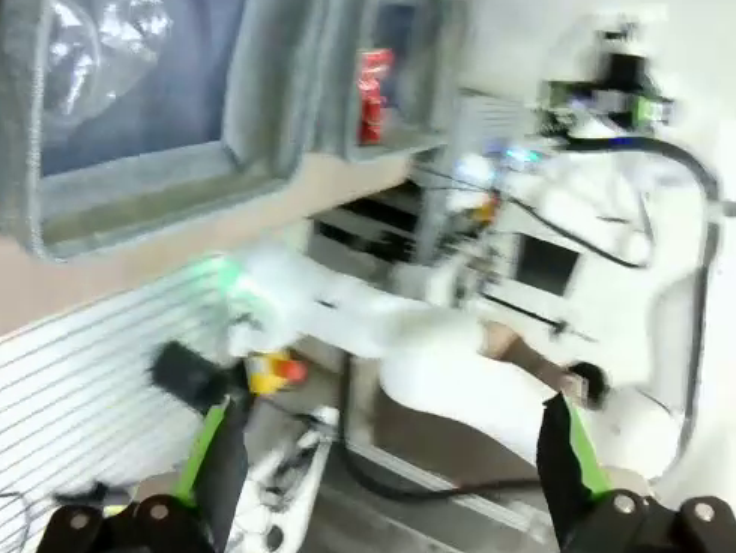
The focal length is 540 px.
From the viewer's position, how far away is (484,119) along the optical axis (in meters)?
1.925

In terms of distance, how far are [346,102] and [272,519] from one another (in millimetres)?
995

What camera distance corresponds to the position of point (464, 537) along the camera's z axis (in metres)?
3.014

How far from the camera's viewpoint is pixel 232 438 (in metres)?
0.125

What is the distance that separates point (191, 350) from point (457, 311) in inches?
16.42

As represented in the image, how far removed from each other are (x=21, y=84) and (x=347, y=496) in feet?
10.629

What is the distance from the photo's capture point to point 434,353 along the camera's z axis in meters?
0.733

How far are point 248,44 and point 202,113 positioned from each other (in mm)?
77

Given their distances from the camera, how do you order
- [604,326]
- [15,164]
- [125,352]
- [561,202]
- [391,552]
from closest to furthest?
[15,164], [125,352], [561,202], [391,552], [604,326]

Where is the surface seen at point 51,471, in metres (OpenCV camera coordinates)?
(-0.425, 0.263, 0.617)

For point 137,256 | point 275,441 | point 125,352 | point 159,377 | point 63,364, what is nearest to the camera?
point 137,256

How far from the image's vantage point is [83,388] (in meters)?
0.637

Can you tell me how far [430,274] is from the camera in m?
1.974

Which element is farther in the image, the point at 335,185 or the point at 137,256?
the point at 335,185

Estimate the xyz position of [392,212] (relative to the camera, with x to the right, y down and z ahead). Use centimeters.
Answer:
(9.7, -24.8, 211.2)

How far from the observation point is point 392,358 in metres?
0.737

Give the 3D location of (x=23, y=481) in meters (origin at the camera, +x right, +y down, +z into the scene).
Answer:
(-0.446, 0.267, 0.573)

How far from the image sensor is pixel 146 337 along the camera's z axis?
731mm

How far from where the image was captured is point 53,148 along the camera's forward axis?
1.091 ft

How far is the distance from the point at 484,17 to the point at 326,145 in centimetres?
326.7

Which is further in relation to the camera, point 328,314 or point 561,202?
point 561,202

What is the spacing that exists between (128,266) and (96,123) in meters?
0.143

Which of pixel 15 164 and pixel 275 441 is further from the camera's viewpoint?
pixel 275 441
